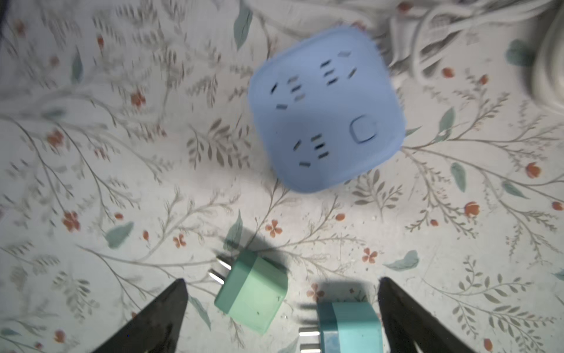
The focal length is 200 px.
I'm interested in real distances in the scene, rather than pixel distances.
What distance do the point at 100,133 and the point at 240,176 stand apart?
140mm

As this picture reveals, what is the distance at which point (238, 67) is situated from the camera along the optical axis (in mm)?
175

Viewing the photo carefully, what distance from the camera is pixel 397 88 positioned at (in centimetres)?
16.4

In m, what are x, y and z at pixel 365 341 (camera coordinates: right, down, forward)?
(0.058, 0.108, 0.138)

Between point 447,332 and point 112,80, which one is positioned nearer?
point 447,332

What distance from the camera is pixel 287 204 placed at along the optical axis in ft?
0.565

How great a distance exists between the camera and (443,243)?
161mm

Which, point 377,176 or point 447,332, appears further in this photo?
point 377,176

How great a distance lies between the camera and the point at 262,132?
0.472 feet

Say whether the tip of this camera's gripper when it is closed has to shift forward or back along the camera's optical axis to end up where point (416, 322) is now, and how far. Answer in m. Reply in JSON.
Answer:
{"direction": "back", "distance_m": 0.026}

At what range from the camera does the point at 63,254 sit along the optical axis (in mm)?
190

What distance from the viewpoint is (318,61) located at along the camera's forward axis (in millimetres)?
141

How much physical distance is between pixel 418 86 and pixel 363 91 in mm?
62

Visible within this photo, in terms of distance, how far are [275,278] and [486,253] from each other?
0.170 meters

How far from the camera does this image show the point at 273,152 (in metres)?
0.143

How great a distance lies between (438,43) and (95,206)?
0.332m

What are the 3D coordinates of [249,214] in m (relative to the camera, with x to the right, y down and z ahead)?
(-0.029, 0.031, 0.175)

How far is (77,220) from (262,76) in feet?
0.707

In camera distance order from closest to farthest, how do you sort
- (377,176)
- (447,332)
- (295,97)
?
(447,332)
(295,97)
(377,176)

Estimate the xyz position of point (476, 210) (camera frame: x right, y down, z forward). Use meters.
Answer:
(0.156, 0.025, 0.159)

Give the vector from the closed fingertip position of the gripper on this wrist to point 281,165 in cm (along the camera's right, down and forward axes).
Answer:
(0.0, -5.8, 4.8)

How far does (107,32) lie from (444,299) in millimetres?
370

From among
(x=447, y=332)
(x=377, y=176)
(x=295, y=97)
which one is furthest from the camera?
(x=377, y=176)

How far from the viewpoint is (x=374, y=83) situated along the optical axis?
0.138 m

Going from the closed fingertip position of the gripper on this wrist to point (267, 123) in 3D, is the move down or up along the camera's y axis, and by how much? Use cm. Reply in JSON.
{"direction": "up", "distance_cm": 8.7}

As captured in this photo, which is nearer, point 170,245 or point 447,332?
point 447,332

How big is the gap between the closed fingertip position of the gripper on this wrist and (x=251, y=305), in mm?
72
